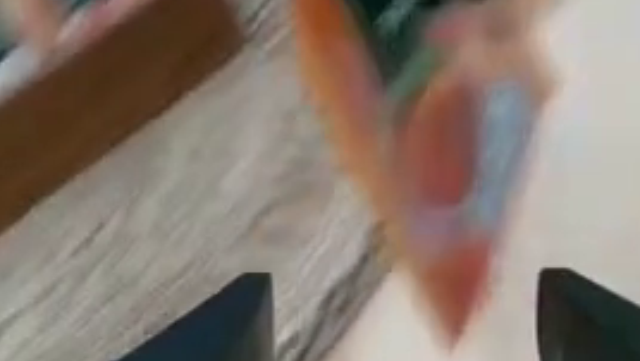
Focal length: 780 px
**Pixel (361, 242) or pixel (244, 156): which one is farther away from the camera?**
pixel (244, 156)

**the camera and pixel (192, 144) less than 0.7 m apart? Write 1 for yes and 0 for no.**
1

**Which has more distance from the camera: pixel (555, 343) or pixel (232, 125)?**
pixel (232, 125)

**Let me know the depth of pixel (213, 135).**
0.353 m

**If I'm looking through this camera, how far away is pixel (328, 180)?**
0.307 m

